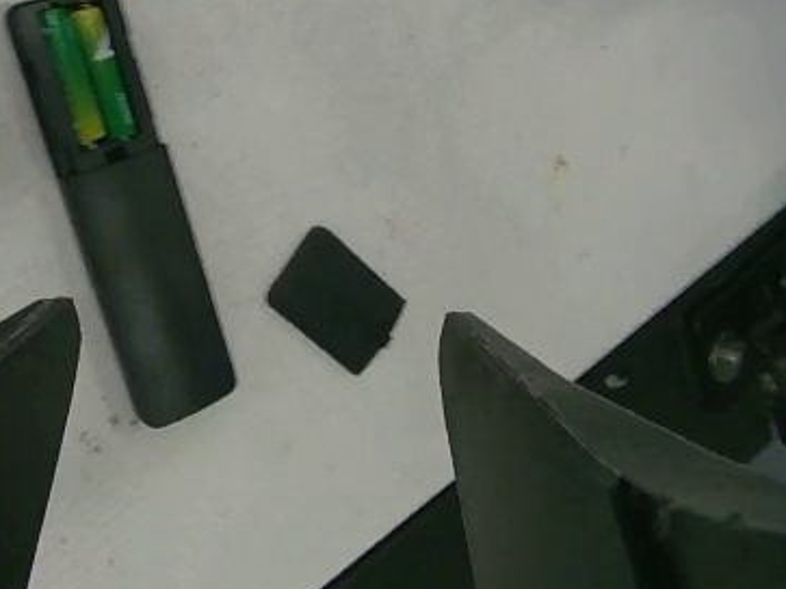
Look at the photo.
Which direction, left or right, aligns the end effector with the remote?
Confirmed: left.

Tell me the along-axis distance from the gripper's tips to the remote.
88 mm ahead.

